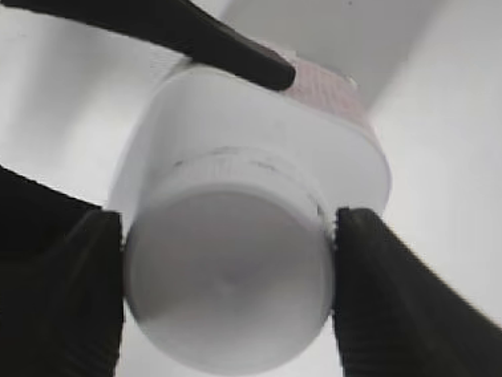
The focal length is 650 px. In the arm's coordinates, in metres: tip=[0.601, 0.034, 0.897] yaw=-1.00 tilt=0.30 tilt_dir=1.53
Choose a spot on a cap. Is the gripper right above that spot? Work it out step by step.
Cap: pixel (226, 278)
Going straight down, the gripper lands at: (231, 258)
Offset right in the image ≈ 0.000 m
Offset up in the image ≈ -0.001 m
Image right, in the arm's axes = (cos(yaw), sin(yaw)) = (cos(-1.00), sin(-1.00)) = (0.540, -0.841)
Image up, in the arm's axes = (-sin(yaw), cos(yaw)) = (0.841, 0.540)
Move = offset right × image right + offset up × image up = 0.000 × (0.540, -0.841) + (-0.001) × (0.841, 0.540) = (-0.001, -0.001) m
New position = tip + move = (0.601, 0.034) + (-0.001, -0.001) = (0.600, 0.033) m
Length of the move = √((-0.001)² + (-0.001)²) = 0.001 m
Lined up (within 0.02 m)? 0.001 < 0.02, so yes
